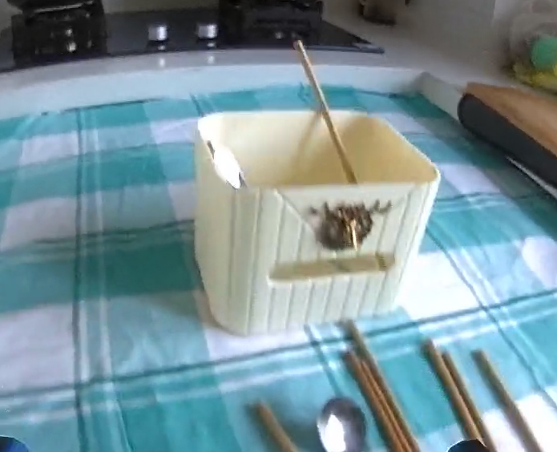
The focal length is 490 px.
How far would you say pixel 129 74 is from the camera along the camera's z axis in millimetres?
684

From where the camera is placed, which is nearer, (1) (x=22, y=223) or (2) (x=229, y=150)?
(2) (x=229, y=150)

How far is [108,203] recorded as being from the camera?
1.589 ft

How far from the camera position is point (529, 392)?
0.340 meters

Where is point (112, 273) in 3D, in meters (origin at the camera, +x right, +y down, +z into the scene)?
(-0.139, 0.038, 0.399)

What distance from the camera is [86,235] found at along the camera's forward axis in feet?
1.444

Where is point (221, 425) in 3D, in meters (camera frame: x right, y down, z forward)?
(-0.035, 0.125, 0.293)

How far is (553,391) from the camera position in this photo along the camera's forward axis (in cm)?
34.2

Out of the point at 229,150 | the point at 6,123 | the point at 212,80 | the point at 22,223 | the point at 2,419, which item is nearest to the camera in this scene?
the point at 2,419

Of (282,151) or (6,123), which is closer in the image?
(282,151)

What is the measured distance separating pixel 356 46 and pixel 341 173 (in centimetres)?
55.8

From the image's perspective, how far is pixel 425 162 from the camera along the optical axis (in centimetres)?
35.8

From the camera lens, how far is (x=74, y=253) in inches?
16.39

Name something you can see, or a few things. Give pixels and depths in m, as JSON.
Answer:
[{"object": "cream utensil holder", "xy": [313, 220], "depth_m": 0.313}]

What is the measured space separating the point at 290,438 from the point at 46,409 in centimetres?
16.1

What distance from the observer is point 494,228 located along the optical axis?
0.523 metres

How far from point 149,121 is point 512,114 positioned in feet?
1.716

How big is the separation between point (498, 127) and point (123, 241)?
55.4 centimetres
